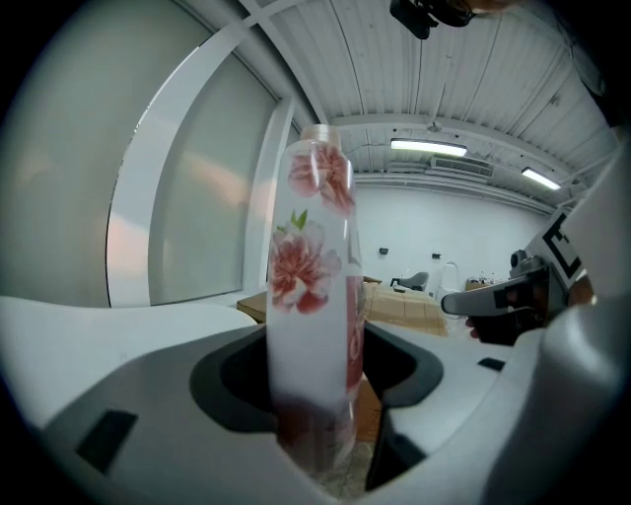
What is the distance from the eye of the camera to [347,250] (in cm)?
6.7

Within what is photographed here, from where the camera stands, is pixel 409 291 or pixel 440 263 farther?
pixel 440 263

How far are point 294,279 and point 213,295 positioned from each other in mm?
1194

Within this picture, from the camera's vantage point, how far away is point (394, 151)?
227.1 cm

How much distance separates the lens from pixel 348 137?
2.089m

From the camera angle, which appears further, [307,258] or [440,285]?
[440,285]

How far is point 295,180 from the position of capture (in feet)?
0.224

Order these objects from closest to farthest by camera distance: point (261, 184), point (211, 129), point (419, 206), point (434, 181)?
point (211, 129)
point (261, 184)
point (434, 181)
point (419, 206)

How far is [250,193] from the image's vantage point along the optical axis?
1158 mm

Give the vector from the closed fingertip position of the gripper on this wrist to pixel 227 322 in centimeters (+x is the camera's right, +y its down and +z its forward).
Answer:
(-41.9, 26.1, 46.6)

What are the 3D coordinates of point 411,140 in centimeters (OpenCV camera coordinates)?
(133.0, -159.8, 160.2)

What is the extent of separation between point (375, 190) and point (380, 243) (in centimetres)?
118.2

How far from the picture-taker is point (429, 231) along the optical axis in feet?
8.838

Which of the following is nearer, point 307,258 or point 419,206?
point 307,258

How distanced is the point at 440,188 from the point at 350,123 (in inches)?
96.62

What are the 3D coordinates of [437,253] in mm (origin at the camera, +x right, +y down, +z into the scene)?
(2481, 26, 2607)

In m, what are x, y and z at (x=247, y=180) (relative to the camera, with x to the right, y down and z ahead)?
(-0.583, -0.600, 1.102)

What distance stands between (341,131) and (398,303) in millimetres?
2522

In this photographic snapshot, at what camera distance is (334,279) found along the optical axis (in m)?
0.061

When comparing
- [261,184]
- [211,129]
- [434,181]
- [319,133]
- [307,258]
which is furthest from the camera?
[434,181]

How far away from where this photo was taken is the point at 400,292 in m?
0.882

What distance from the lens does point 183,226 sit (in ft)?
2.295

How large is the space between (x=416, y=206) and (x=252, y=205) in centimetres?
318.4

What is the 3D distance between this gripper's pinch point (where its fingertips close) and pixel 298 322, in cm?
6.1

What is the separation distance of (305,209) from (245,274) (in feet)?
4.170

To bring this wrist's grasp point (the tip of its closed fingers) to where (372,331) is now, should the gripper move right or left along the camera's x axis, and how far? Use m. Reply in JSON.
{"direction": "right", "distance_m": 0.019}

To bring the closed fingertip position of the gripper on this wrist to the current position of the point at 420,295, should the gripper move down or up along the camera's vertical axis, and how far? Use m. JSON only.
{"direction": "down", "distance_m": 0.229}
